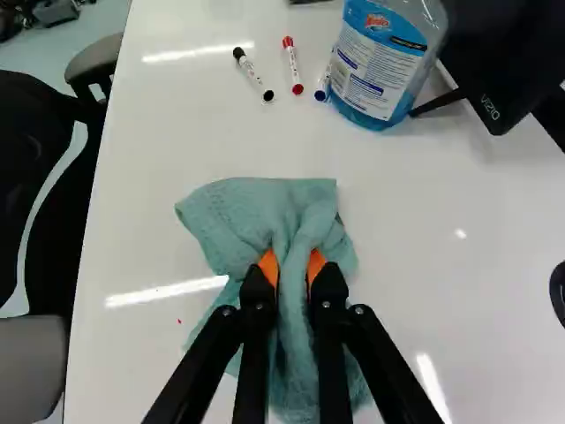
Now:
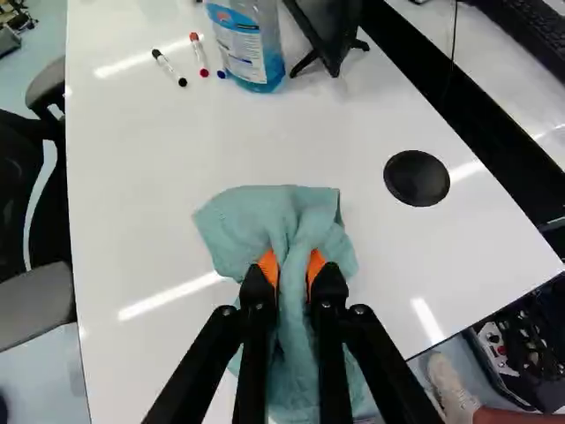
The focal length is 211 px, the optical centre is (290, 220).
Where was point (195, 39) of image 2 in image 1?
[290, 45]
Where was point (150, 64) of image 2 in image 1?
[228, 63]
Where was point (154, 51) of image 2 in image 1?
[237, 50]
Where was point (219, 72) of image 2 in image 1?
[318, 93]
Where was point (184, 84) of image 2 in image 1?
[269, 97]
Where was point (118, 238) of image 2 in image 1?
[144, 303]
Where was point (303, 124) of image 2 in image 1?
[429, 186]
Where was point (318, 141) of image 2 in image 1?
[451, 216]
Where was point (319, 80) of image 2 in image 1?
[449, 130]
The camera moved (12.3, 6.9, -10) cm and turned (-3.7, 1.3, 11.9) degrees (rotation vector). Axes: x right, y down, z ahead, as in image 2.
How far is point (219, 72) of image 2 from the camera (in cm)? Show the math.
Match in image 1: (318, 93)
Lens distortion: small
Corrected for the turn = (318, 93) rotated by (3.7, -1.3, -11.9) degrees = (285, 71)
Shift in x = 285 - 219 = 66 px
Pixels from centre = 285 - 290 = -5 px
Depth = (focal length · move right - pixels from centre · move ahead) / shift = (211 · 12.3 - (-5) · (-10)) / 66 = (2595.3 - 50) / 66 = 2545.3 / 66 = 38.6 cm
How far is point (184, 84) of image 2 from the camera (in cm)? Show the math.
Match in image 1: (269, 97)
Lens distortion: small
Corrected for the turn = (269, 97) rotated by (3.7, -1.3, -11.9) degrees = (236, 85)
Shift in x = 236 - 184 = 52 px
Pixels from centre = 236 - 290 = -54 px
Depth = (focal length · move right - pixels from centre · move ahead) / shift = (211 · 12.3 - (-54) · (-10)) / 52 = (2595.3 - 540) / 52 = 2055.3 / 52 = 39.5 cm
